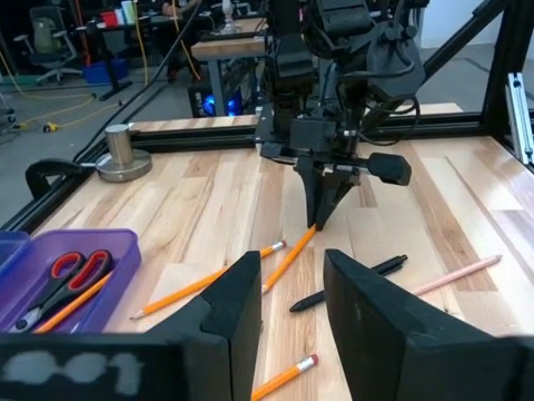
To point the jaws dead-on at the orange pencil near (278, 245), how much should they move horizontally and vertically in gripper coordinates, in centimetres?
right by 0.8 centimetres and down by 14.0 centimetres

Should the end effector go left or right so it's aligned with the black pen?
right

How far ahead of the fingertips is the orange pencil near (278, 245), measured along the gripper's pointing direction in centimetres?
29.5 centimetres

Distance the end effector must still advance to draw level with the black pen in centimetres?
24.3 centimetres

